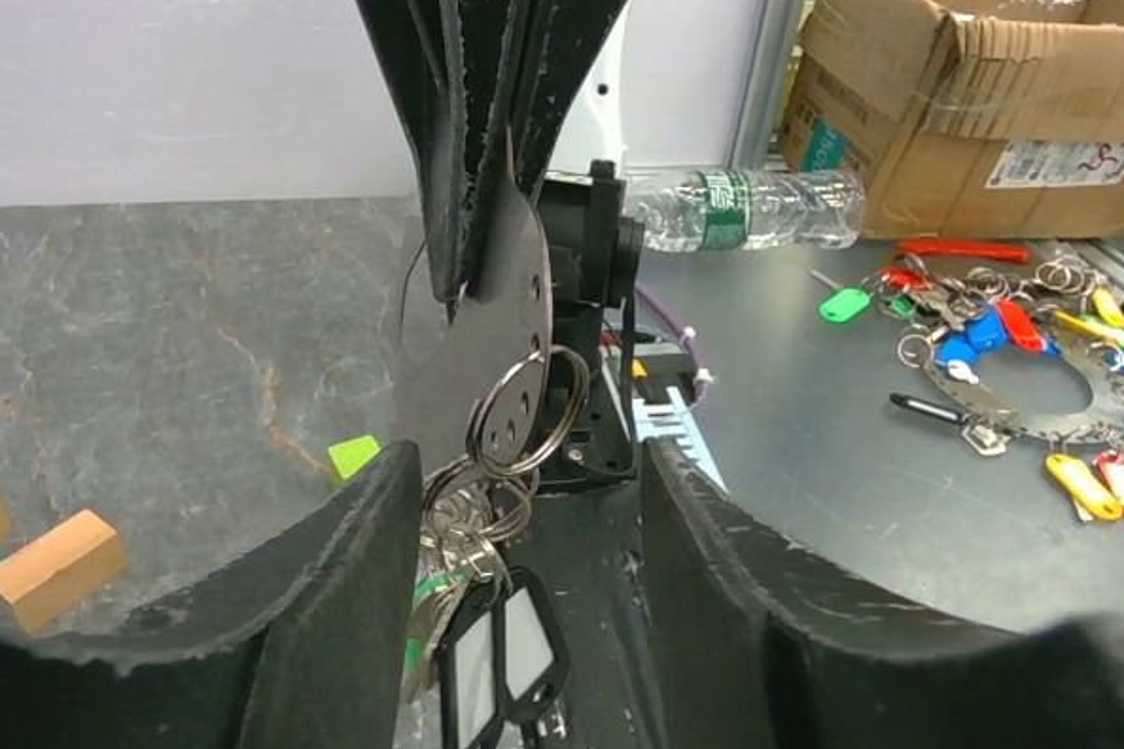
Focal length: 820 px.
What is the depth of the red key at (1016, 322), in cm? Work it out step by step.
Physical size ≈ 4.2 cm
Edges: (1001, 300), (1035, 350)
Apparent size = √((1035 − 1001)² + (350 − 300)²) = 60 px
Distance from the camera = focal length × physical size ÷ apparent size = 820 × 4.2 ÷ 60 = 57.4 cm
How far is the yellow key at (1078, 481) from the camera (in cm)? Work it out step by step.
Physical size ≈ 4.7 cm
Edges: (1055, 454), (1113, 521)
Apparent size = √((1113 − 1055)² + (521 − 454)²) = 89 px
Distance from the camera = focal length × physical size ÷ apparent size = 820 × 4.7 ÷ 89 = 43.3 cm
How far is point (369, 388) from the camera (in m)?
0.504
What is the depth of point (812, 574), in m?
0.087
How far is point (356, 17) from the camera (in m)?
0.656
